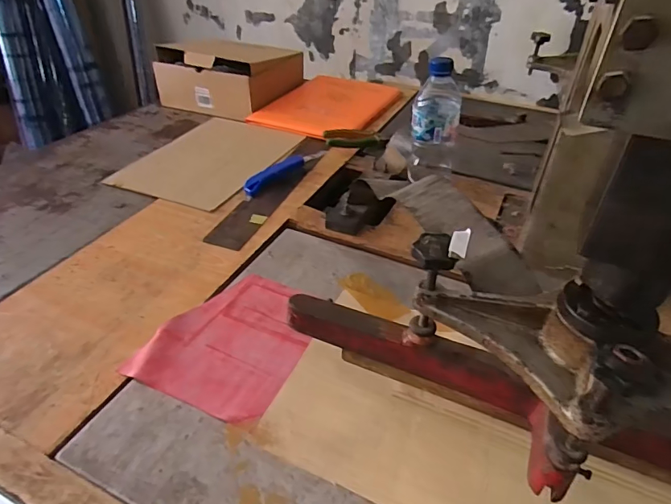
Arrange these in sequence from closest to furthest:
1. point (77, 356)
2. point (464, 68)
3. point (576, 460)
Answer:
point (576, 460), point (77, 356), point (464, 68)

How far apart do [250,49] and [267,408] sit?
3.485 feet

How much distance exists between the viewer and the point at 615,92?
20.9 centimetres

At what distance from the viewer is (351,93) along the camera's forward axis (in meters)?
1.163

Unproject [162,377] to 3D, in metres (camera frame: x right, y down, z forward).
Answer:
(-0.179, 0.129, 0.471)

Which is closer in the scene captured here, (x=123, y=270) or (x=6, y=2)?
(x=123, y=270)

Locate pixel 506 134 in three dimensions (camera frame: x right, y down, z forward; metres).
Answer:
(0.348, -0.239, 0.929)

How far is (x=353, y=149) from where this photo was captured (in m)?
0.933

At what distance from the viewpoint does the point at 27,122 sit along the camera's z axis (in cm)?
191.8

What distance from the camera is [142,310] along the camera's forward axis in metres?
0.556

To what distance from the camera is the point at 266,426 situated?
16.88 inches

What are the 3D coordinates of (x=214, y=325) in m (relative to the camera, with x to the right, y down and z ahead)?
(-0.143, 0.087, 0.537)

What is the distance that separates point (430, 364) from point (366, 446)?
0.101m

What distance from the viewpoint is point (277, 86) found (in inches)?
43.17

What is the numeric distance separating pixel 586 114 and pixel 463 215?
0.763 ft

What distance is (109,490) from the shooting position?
38.0 centimetres

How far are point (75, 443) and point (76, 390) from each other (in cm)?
6.5

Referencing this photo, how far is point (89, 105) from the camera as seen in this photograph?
1959mm

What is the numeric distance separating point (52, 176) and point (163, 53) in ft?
1.370

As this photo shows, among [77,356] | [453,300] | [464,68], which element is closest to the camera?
[453,300]

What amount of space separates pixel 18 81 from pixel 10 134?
0.454 metres

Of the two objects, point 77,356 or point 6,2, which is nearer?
point 77,356

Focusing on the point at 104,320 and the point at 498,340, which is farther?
the point at 104,320
